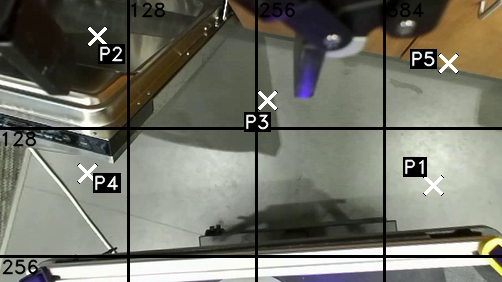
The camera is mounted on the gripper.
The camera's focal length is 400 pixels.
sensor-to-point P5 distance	1.054 meters
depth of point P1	1.215 meters
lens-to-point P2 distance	0.922 meters
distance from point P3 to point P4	0.692 meters
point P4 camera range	1.435 meters
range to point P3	1.304 meters
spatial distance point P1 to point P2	1.023 meters
